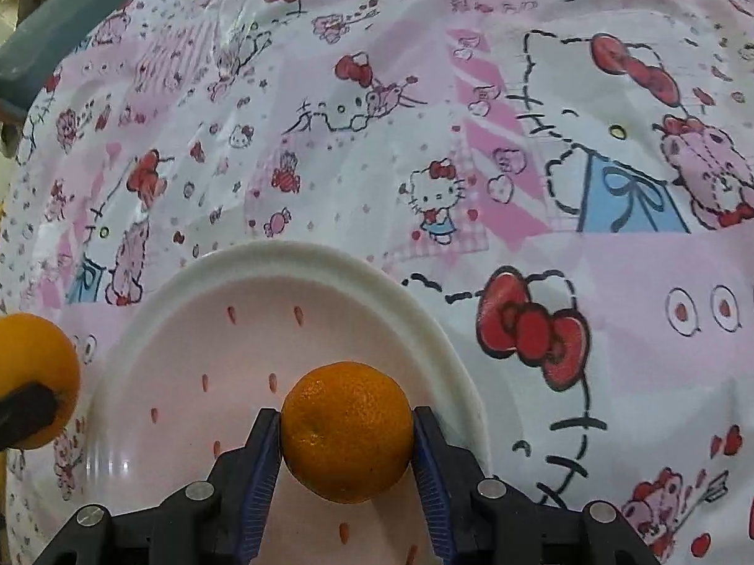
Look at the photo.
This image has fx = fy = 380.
Could you estimate how far the large orange is from the camera (cm)?
11.0

Farther one, the smaller mandarin or the plate?
plate

teleop here, will the smaller mandarin fit between the pads at 8 cm open? Reply YES or NO.
YES.

